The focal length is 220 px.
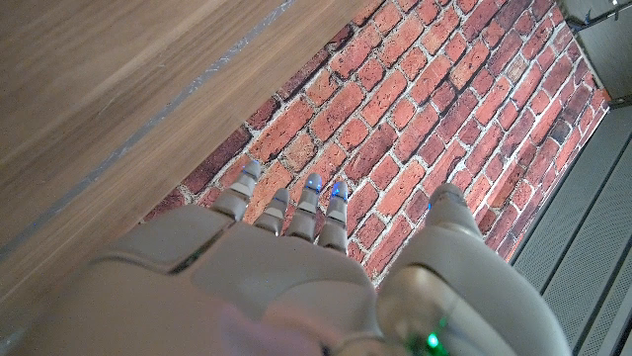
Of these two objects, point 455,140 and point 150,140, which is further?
point 455,140

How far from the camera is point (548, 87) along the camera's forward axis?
788 millimetres

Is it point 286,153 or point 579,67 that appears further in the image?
point 579,67

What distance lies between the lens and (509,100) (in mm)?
740

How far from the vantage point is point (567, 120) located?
80.9cm

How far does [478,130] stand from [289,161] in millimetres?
612

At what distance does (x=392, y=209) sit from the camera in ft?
2.040

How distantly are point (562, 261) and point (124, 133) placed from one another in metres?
1.841

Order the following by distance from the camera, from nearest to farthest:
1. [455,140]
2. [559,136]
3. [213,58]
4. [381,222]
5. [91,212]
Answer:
[213,58]
[91,212]
[381,222]
[455,140]
[559,136]

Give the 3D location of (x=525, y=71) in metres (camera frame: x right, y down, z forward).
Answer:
(0.715, -0.366, 0.763)

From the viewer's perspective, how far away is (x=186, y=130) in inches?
13.04

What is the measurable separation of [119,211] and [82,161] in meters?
0.174

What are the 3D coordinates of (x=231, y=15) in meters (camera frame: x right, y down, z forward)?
(-0.093, -0.165, 0.231)

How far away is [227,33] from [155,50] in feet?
0.280

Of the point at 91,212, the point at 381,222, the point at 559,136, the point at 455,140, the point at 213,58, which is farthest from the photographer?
the point at 559,136

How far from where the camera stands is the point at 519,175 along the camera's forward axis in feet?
2.437

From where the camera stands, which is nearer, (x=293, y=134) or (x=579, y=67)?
(x=293, y=134)

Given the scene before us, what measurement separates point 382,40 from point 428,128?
26.9cm

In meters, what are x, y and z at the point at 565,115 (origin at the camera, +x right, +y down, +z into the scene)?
(0.900, -0.239, 0.807)

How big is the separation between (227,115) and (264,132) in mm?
130

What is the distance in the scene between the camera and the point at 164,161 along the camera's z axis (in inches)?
13.93

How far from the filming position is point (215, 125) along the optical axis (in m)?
0.408

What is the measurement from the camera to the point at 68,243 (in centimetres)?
30.9
